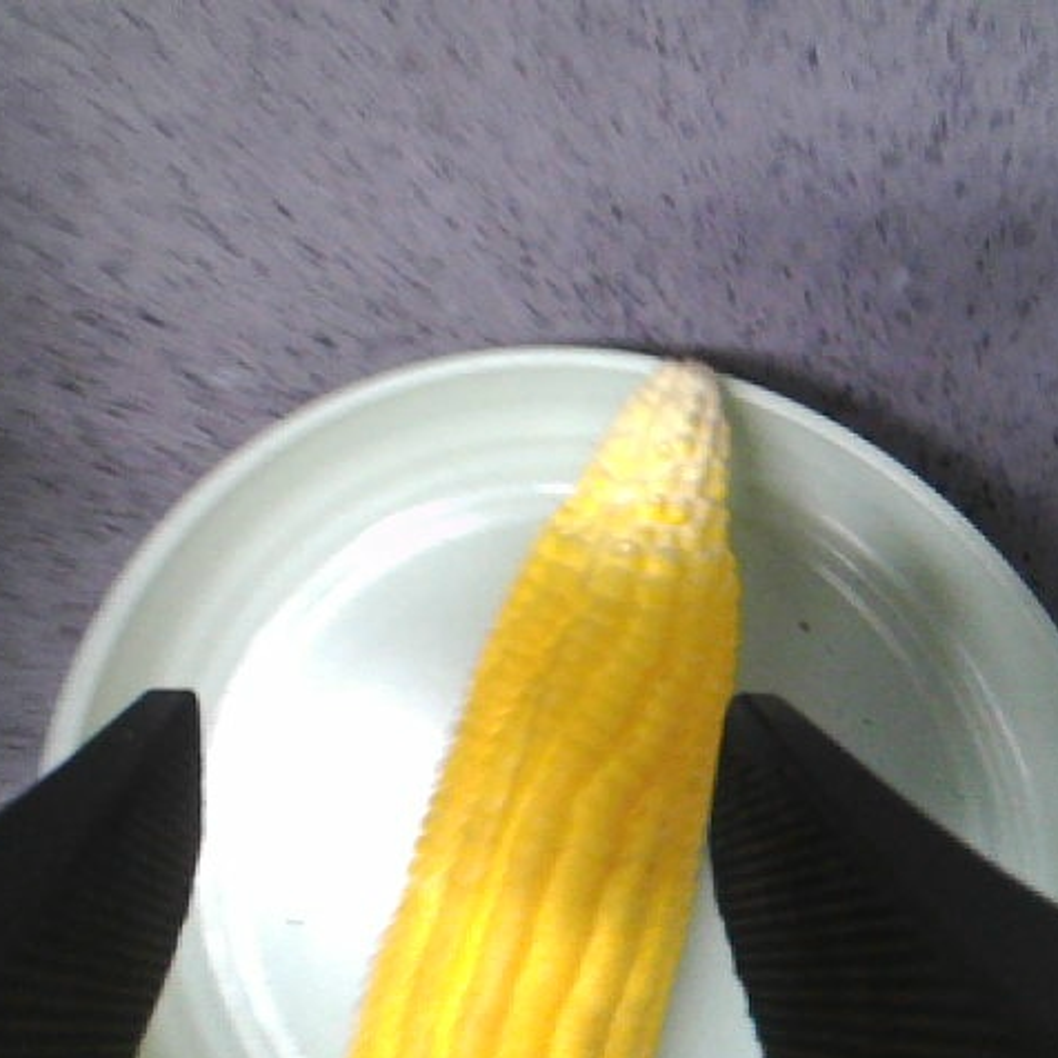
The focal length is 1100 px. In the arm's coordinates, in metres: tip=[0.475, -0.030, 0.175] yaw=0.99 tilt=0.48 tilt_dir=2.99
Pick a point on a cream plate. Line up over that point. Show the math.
Cream plate: pixel (321, 590)
Spot straight below the gripper: (543, 704)
Gap right in the picture ≈ -0.052 m
Gap up in the picture ≈ 0.017 m
Picture right, in the arm's axes = (cos(yaw), sin(yaw)) = (cos(0.99), sin(0.99)) = (0.549, 0.836)
Picture up, in the arm's axes = (-sin(yaw), cos(yaw)) = (-0.836, 0.549)
Move = gap right × picture right + gap up × picture up = -0.052 × (0.549, 0.836) + 0.017 × (-0.836, 0.549) = (-0.043, -0.034) m
Goal = tip + move = (0.475, -0.030) + (-0.043, -0.034) = (0.432, -0.064) m
Distance to move = √((-0.043)² + (-0.034)²) = 0.055 m
Lined up to begin with (within 0.02 m)? 0.055 ≥ 0.02, so no
